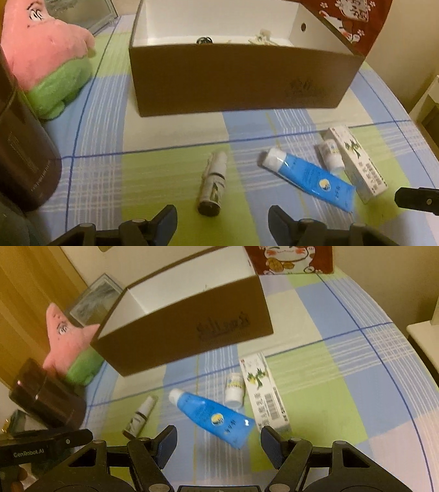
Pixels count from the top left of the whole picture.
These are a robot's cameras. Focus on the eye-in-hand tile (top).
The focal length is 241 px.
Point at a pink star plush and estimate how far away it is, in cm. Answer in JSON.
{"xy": [47, 51], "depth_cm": 23.6}
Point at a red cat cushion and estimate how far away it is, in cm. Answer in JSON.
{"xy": [346, 8], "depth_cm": 43.6}
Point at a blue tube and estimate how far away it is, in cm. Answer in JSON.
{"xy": [310, 179], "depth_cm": 29.2}
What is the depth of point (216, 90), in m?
0.32
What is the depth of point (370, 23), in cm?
43.6
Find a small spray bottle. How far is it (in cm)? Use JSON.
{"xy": [212, 184], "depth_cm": 26.5}
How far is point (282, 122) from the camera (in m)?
0.37
